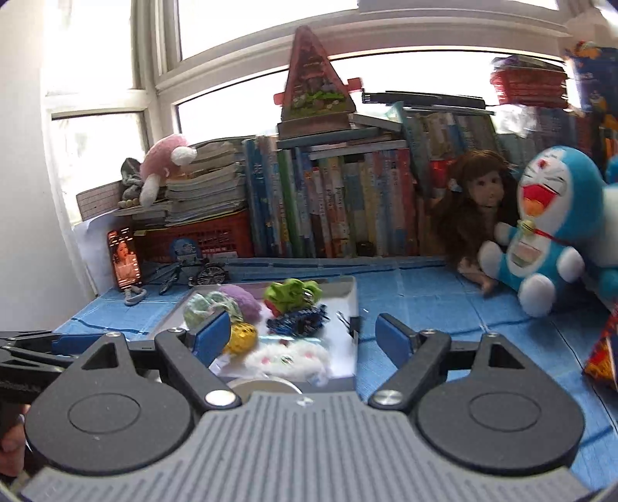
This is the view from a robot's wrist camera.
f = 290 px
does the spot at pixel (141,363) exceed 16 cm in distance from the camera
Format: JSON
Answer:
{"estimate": false}
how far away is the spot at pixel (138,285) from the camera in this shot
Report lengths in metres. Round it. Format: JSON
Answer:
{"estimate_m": 0.65}
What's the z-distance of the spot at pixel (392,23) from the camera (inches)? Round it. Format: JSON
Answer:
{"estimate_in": 22}
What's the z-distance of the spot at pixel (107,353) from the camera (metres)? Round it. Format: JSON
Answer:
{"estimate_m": 0.07}
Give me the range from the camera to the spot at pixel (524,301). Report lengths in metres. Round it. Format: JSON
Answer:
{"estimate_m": 0.28}
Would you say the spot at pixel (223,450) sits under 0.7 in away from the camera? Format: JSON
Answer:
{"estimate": false}
